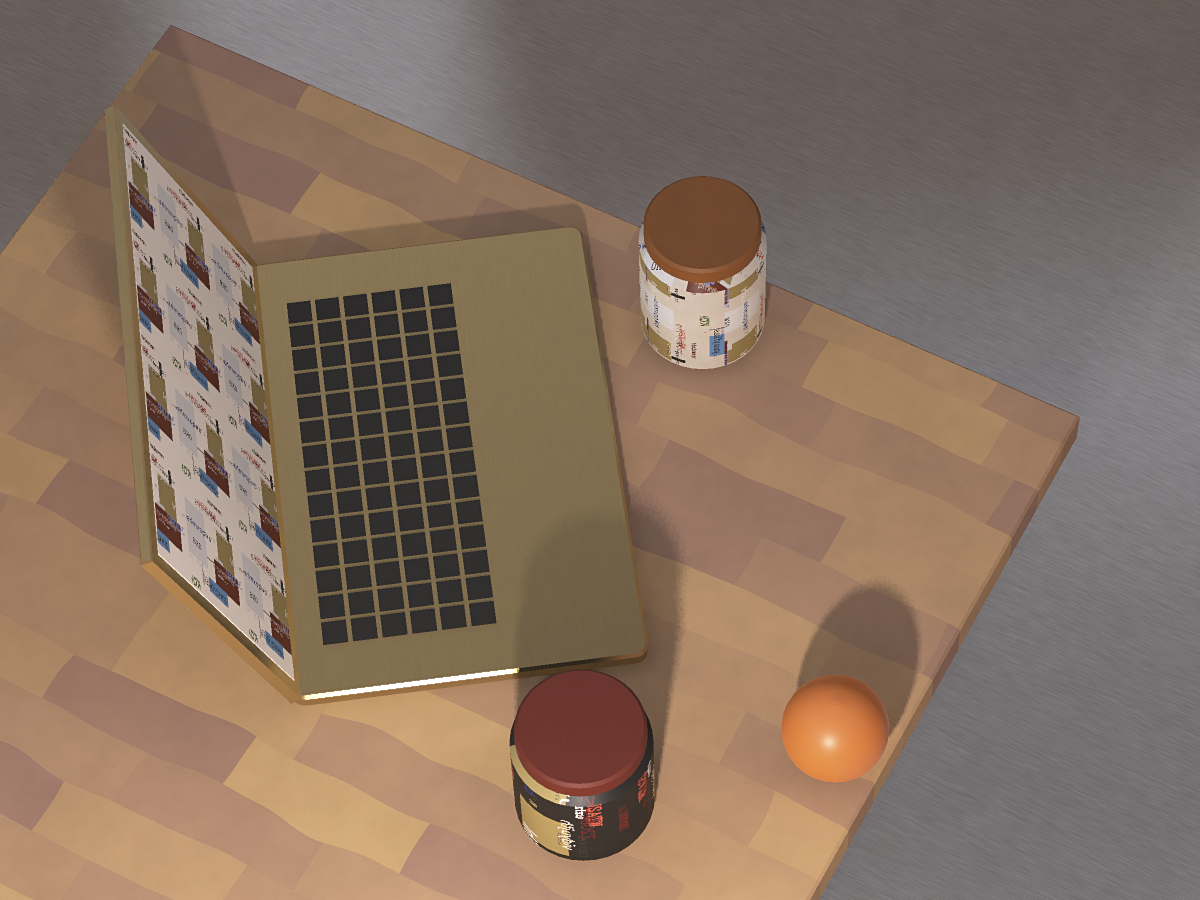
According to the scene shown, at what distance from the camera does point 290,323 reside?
100.53 inches

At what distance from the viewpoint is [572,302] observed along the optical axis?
8.389 ft

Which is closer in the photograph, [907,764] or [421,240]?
[421,240]

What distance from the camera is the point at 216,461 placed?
2.389 metres

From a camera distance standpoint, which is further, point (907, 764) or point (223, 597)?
point (907, 764)

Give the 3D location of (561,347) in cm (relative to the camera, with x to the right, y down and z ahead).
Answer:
(-2.6, -6.8, 253.8)

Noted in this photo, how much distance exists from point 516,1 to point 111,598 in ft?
4.114

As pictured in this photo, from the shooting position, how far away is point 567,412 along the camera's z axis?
251.2 centimetres

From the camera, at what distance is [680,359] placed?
252.9cm

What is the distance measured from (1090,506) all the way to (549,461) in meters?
0.908

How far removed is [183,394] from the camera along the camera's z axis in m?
2.370

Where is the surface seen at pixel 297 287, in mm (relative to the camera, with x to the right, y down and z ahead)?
(-204, -109, 2569)

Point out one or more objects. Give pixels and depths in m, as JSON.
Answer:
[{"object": "jar", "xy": [582, 765], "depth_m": 2.277}]

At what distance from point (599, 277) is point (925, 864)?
0.742 metres

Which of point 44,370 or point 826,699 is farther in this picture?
point 44,370

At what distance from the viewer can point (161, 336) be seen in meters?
2.364

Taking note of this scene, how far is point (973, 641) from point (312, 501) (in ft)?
2.941

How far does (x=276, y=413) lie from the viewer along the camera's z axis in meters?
2.517
